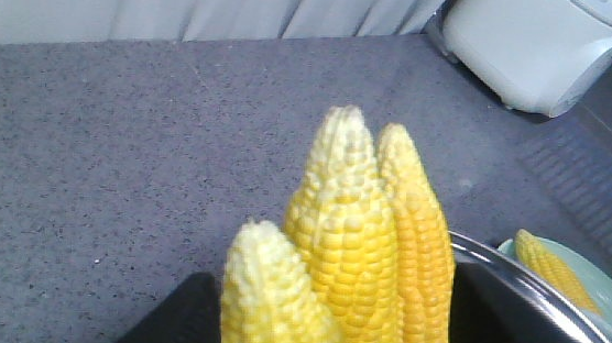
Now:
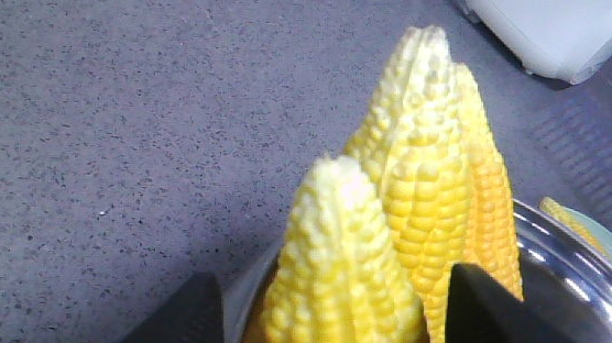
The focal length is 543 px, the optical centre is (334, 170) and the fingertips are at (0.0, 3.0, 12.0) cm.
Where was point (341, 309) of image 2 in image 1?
out of view
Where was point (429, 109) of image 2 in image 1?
[350, 173]
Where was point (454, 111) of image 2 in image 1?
[373, 173]
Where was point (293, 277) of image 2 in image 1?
[228, 319]
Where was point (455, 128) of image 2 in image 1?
[375, 187]
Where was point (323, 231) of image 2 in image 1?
[247, 282]
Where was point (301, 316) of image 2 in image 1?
out of view
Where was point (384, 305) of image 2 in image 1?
[302, 339]
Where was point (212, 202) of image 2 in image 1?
[200, 247]
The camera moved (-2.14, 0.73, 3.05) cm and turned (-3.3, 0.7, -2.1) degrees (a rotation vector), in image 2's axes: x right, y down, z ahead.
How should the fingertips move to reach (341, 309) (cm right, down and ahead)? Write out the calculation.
Match in image 1: out of view, so can't triangulate
Depth ≈ 10.9 cm
Right of the camera = (x − centre x) × depth ÷ focal length = (341 − 334) × 10.9 ÷ 543 = 0.1 cm
Down from the camera = (y − centre y) × depth ÷ focal length = (309 − 170) × 10.9 ÷ 543 = 2.8 cm
From the fingertips = (right, down, depth) − fingertips = (0.1, 2.8, 10.9) − (0.0, 3.0, 12.0) = (0.1, -0.2, -1.1) cm
Between the fingers? yes
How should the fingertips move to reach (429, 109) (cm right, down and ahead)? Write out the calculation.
Match in image 1: (350, 173)
Lens distortion: small
With the camera's turn undone = (350, 173) rotated by (3.3, -0.7, 2.1) degrees = (344, 142)
Shift in x = 344 − 429 = -85 px
Pixels from centre = 344 − 334 = 10 px
Depth = (focal length × move right − pixels from centre × move ahead) ÷ shift = (543 × (-2.14) − 10 × 3.05) ÷ (-85) = (-1162.02 − 30.5) ÷ (-85) = -1192.52 ÷ (-85) = 14.0 cm
Right of the camera = (x − centre x) × depth ÷ focal length = (429 − 334) × 14.0 ÷ 543 = 2.4 cm
Down from the camera = (y − centre y) × depth ÷ focal length = (109 − 170) × 14.0 ÷ 543 = -1.6 cm
From the fingertips = (right, down, depth) − fingertips = (2.4, -1.6, 14.0) − (0.0, 3.0, 12.0) = (2.4, -4.6, 2.0) cm
Between the fingers? no
